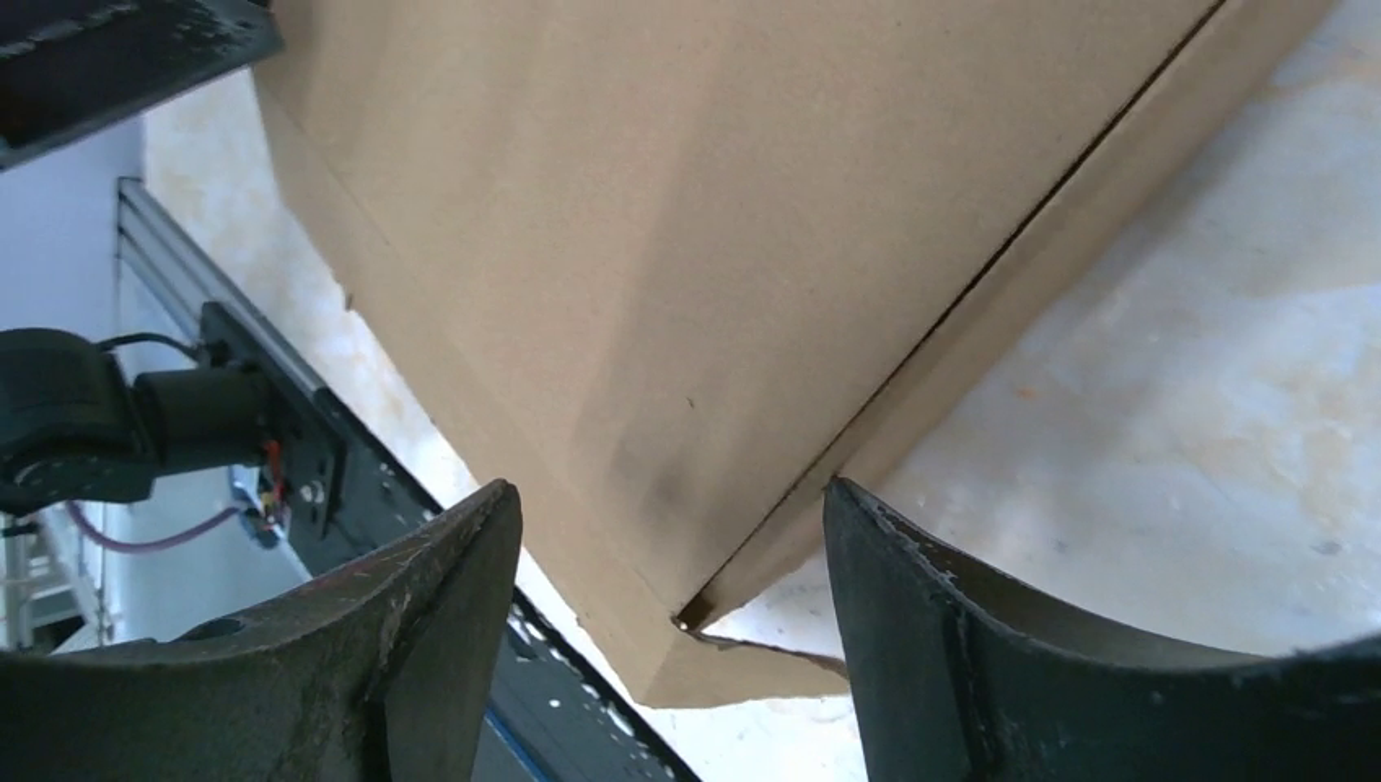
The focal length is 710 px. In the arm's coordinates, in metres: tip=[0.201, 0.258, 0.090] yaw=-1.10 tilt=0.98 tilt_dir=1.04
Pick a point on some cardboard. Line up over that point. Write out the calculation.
Cardboard: at (697, 224)
Where the gripper would land: (700, 484)
Offset right in the image ~ 0.001 m
Offset up in the image ~ 0.057 m
Image right, in the arm's axes = (cos(yaw), sin(yaw)) = (cos(-1.10), sin(-1.10)) = (0.454, -0.891)
Image up, in the arm's axes = (-sin(yaw), cos(yaw)) = (0.891, 0.454)
Move = offset right * image right + offset up * image up = 0.001 * (0.454, -0.891) + 0.057 * (0.891, 0.454) = (0.051, 0.025) m
Target = tip + move = (0.201, 0.258) + (0.051, 0.025) = (0.252, 0.283) m
Length of the move = sqrt(0.051**2 + 0.025**2) = 0.057 m
Lined up already (within 0.02 m)? 0.057 >= 0.02, so no
